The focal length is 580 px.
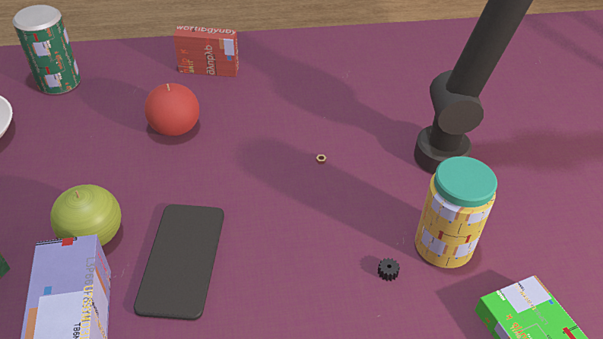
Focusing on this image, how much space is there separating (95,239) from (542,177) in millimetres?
598

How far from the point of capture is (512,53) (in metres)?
1.025

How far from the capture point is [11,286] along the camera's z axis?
674mm

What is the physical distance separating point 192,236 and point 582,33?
2.706 feet

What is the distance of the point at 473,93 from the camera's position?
724 mm

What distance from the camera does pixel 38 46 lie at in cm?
84.6

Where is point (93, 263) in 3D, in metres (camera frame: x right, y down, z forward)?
(-0.218, 0.099, 0.611)

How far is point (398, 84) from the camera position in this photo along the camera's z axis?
954mm

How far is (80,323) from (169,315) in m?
0.106

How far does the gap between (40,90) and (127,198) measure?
284mm

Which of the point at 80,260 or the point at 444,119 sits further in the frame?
the point at 444,119

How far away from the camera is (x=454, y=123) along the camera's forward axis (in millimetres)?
746

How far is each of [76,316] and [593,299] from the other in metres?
0.576

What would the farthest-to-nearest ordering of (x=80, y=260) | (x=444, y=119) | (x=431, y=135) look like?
(x=431, y=135) > (x=444, y=119) > (x=80, y=260)

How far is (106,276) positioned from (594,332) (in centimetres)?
55.7

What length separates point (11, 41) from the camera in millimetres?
2306

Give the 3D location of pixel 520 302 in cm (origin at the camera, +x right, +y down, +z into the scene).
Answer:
(24.4, 14.9, 64.0)

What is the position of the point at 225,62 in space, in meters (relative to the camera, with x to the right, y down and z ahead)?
(-0.122, -0.172, 0.937)

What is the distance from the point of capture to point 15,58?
97.7cm

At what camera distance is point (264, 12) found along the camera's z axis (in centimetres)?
250.3

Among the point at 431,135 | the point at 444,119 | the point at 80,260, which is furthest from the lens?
the point at 431,135
